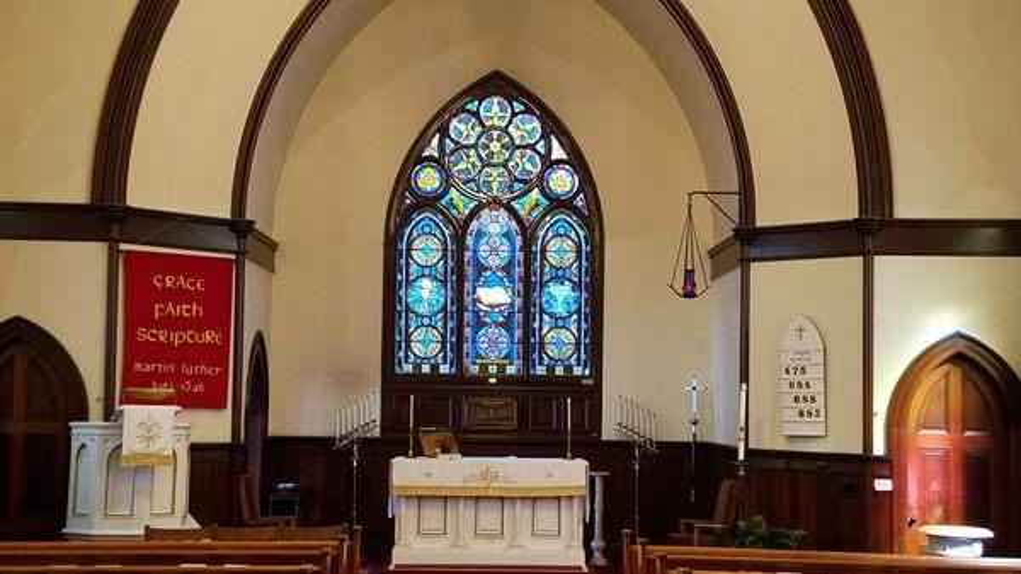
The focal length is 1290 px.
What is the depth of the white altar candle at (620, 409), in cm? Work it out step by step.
Opposite edges: (621, 393), (621, 425)
Actual span: about 38.5 cm
Apparent span = 425 - 393 = 32 px
Distance from the camera = focal length * actual span / apparent span = 1290 * 38.5 / 32 = 1552.0 cm
